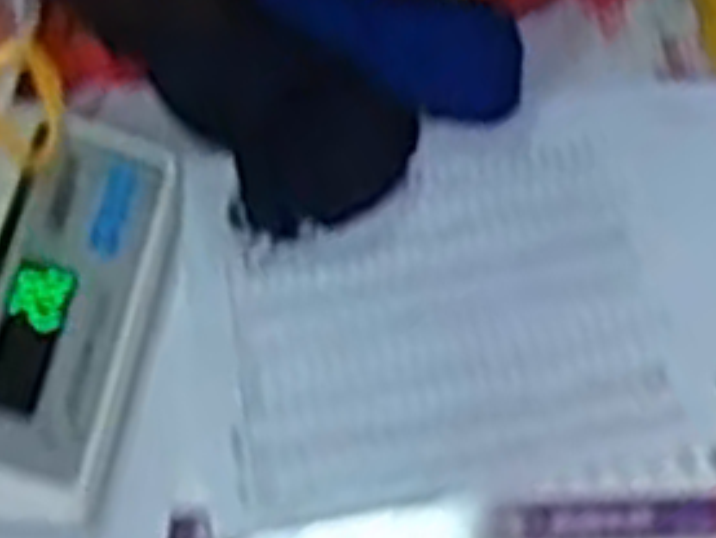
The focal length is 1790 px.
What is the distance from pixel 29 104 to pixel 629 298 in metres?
0.295

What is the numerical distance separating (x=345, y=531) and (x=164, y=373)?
12.2cm

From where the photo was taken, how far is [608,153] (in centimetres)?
85.5

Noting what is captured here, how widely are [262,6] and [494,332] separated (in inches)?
8.44

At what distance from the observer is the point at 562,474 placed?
0.761 m

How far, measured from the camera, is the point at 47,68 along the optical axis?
32.62 inches

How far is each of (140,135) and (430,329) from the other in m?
0.191

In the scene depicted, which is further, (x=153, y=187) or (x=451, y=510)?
(x=153, y=187)

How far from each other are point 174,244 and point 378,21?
0.153 meters

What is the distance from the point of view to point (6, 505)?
0.763m

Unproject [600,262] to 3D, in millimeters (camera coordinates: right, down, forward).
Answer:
(113, -3, 828)

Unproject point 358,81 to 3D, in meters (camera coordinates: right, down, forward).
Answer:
(0.000, -0.094, 0.894)

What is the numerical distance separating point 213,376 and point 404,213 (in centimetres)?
12.4

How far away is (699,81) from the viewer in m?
0.871

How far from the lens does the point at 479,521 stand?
0.748 meters

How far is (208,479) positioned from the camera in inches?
30.91

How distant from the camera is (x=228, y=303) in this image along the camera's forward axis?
2.786 ft

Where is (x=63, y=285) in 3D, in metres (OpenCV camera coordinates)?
(-0.134, 0.007, 0.827)

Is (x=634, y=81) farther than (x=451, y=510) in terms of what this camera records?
Yes

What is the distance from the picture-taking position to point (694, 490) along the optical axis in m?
0.745

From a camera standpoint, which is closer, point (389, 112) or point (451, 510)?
point (451, 510)
